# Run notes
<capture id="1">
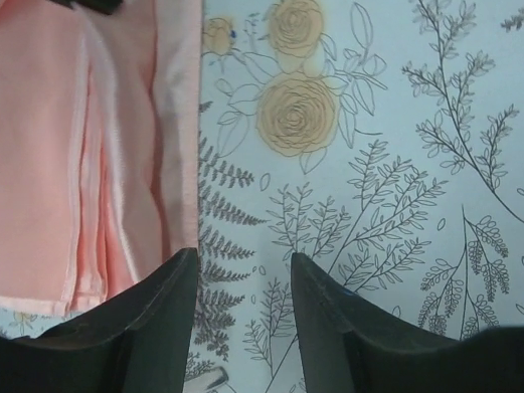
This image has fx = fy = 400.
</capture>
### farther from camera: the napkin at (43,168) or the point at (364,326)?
the napkin at (43,168)

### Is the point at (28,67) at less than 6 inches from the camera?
nope

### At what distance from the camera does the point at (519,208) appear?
6.7 inches

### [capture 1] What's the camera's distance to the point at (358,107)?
7.3 inches

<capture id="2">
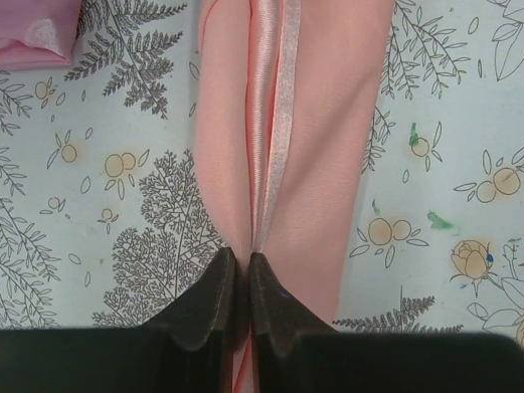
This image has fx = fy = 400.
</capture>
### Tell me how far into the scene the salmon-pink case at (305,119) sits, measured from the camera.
5.9 inches

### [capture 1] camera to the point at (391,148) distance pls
7.2 inches

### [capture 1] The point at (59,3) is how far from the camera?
6.9 inches

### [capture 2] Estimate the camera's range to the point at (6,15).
7.0 inches

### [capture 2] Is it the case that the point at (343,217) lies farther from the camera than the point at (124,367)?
yep

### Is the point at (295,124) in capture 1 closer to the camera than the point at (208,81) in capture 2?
nope

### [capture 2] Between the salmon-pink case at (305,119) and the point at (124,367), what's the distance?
5.0 inches

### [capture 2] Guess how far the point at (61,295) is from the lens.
7.8 inches

